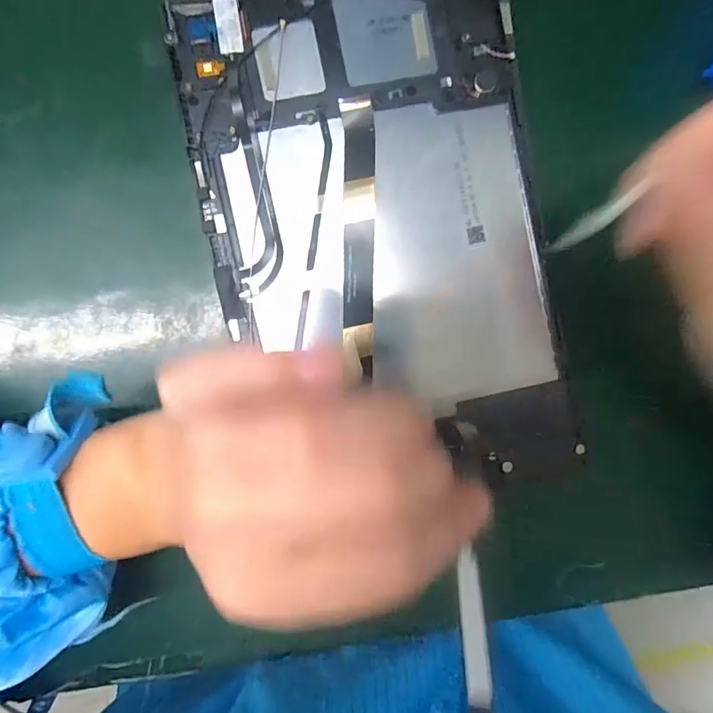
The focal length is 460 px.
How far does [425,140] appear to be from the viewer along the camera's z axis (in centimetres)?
20.7

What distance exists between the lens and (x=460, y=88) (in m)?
0.204

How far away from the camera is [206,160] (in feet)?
0.654

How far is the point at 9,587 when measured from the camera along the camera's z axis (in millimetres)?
162

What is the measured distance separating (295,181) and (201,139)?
44 millimetres

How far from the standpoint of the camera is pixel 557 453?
219 millimetres

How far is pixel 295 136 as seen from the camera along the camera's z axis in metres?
0.202

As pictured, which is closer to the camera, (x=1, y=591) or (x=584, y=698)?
(x=1, y=591)

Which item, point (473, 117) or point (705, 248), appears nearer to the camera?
point (705, 248)

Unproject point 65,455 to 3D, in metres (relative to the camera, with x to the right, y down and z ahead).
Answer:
(-0.106, 0.036, 0.169)

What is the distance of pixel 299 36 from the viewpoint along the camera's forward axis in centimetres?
19.8

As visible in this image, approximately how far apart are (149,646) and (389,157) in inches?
10.63

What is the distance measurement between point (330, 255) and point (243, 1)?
11.7cm

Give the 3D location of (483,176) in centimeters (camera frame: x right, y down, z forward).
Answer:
(5.9, -8.4, 21.0)

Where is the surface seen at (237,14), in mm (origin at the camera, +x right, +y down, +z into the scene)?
(-52, -150, 195)

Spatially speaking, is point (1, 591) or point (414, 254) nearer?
point (1, 591)

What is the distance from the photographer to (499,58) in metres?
0.204

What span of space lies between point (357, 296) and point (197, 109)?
0.108m

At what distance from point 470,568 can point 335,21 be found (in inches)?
8.89

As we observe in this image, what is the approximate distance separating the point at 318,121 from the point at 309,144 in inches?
0.44

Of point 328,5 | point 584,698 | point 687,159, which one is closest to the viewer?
point 687,159

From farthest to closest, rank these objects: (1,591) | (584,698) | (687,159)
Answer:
(584,698), (1,591), (687,159)

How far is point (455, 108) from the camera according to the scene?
20.5 cm
